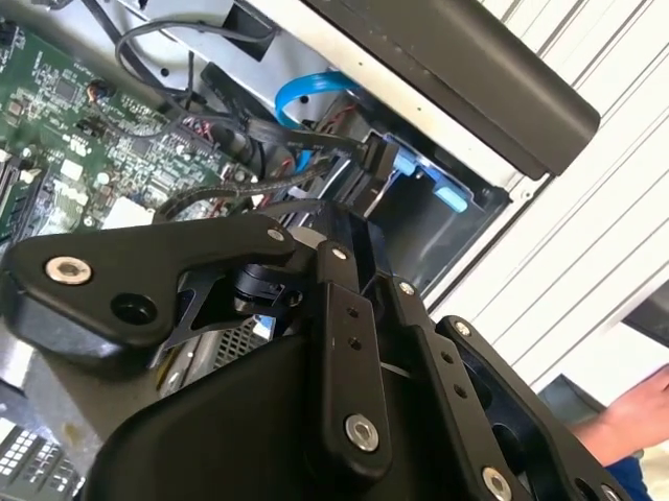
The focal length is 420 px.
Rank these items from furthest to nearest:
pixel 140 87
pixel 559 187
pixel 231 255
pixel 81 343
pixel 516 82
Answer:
pixel 559 187 → pixel 140 87 → pixel 516 82 → pixel 231 255 → pixel 81 343

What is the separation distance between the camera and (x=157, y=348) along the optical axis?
0.225 ft

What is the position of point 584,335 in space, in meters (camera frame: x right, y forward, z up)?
(0.265, 0.431, -0.091)

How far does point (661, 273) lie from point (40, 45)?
1.812ft

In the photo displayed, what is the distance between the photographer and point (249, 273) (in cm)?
10.3

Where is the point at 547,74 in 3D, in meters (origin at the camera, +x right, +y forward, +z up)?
(0.085, 0.162, 0.069)

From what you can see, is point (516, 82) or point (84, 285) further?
point (516, 82)

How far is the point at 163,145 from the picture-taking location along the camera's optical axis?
0.30 meters

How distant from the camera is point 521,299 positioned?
1.329 feet

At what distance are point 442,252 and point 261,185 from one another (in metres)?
0.10

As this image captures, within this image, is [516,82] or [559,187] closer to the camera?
[516,82]

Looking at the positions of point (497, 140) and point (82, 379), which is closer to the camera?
point (82, 379)

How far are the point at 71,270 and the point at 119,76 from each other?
27.6 centimetres

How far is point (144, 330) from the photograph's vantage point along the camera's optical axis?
0.07 meters

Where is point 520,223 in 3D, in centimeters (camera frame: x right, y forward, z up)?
(16.8, 37.1, 2.2)

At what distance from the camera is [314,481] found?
2.47 inches

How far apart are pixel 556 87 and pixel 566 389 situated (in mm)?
691

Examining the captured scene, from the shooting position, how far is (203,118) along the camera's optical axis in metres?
0.29

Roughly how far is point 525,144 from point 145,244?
0.15 m

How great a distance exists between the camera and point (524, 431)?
0.309ft

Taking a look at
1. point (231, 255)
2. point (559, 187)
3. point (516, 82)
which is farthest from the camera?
point (559, 187)

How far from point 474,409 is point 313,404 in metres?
0.04

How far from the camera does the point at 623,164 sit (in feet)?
1.13
